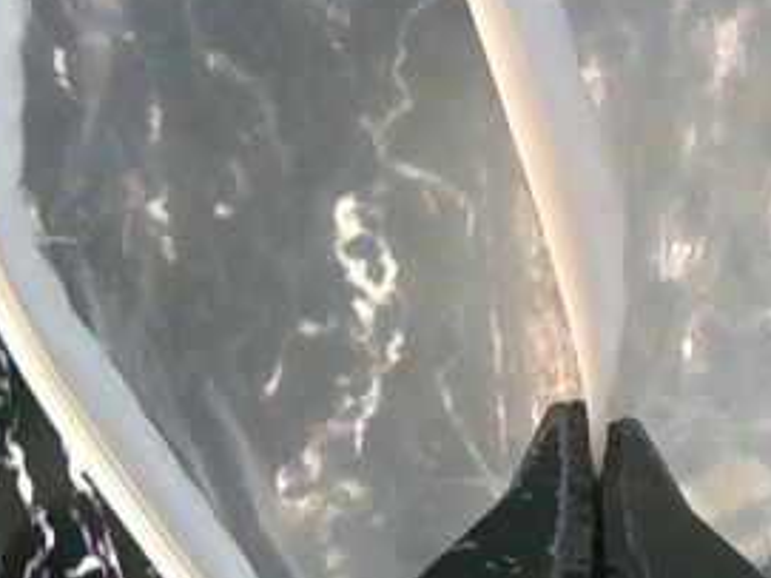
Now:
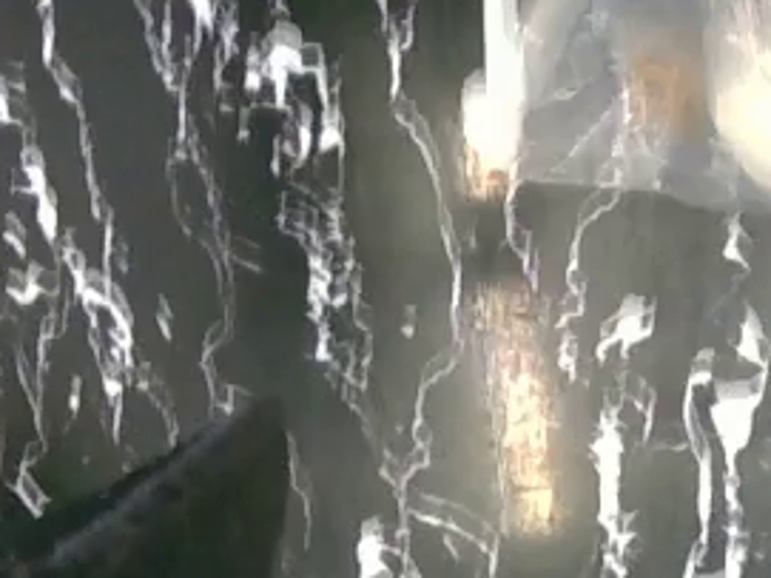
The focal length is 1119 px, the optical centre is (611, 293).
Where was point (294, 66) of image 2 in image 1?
out of view
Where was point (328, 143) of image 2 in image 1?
out of view
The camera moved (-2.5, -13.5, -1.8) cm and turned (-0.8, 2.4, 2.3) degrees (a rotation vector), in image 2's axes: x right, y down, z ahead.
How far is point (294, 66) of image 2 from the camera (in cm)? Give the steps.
Match in image 1: out of view, so can't triangulate
Depth ≈ 38.6 cm
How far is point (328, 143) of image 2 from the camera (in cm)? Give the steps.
Match in image 1: out of view, so can't triangulate
Depth ≈ 39.2 cm
